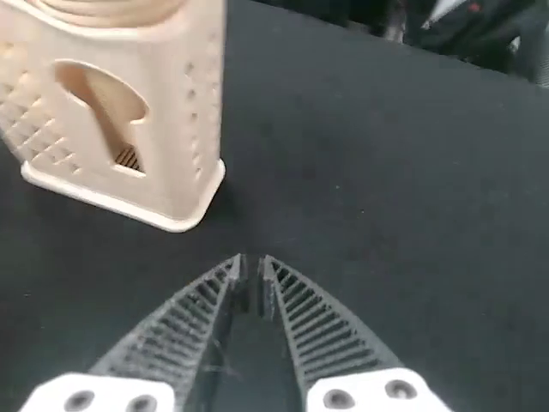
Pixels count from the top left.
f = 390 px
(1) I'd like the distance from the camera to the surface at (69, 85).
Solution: Looks like 0.193 metres.
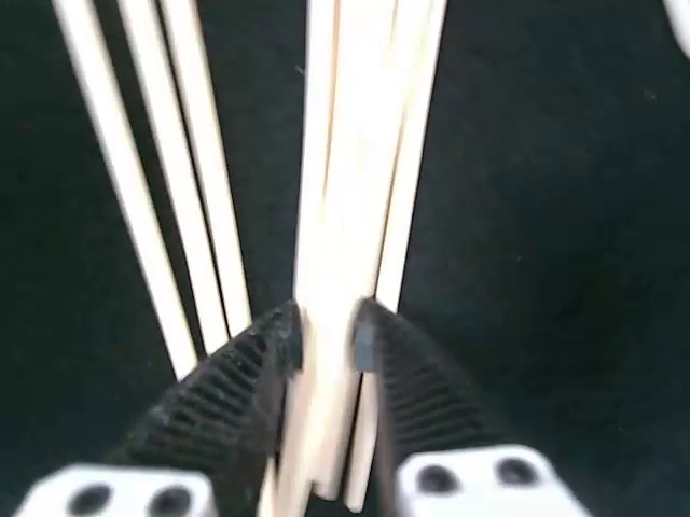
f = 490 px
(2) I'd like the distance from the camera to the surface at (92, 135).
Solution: Looks like 0.116 metres.
